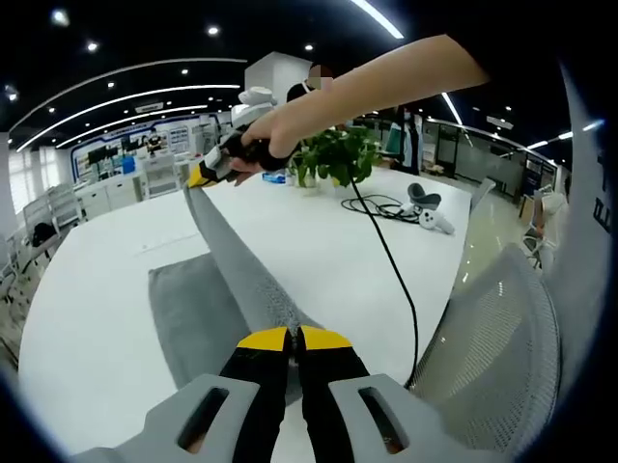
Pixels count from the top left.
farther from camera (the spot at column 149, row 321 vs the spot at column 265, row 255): The spot at column 265, row 255.
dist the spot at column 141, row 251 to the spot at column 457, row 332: 28.8 inches.
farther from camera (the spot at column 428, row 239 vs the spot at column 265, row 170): The spot at column 428, row 239.
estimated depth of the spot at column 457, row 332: 9.3 inches.
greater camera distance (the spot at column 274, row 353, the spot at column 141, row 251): The spot at column 141, row 251.
